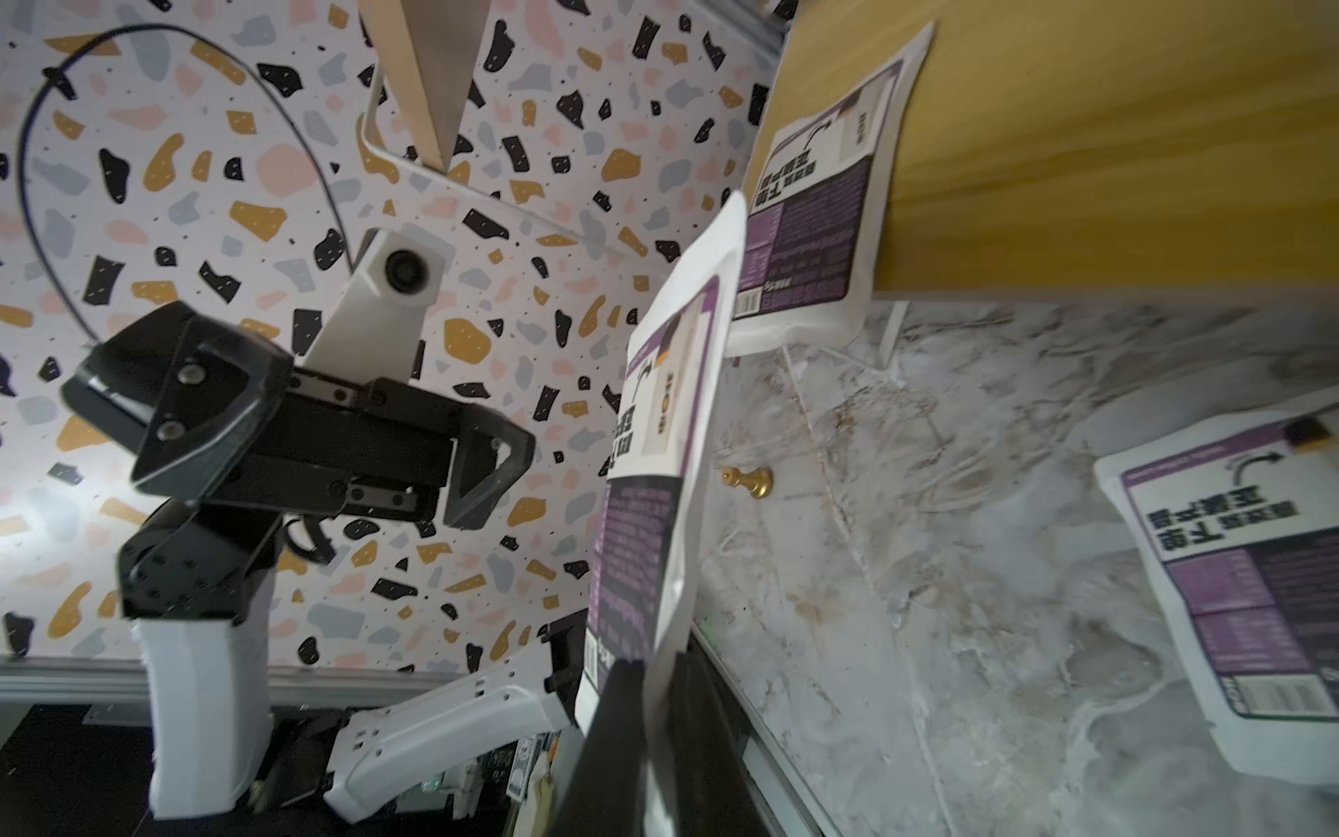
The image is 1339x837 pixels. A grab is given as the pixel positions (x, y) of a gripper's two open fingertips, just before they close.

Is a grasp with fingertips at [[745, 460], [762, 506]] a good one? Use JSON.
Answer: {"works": true}

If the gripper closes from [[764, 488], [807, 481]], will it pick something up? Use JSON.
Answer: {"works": false, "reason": "misses"}

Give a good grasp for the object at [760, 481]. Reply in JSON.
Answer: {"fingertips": [[751, 504], [755, 460]]}

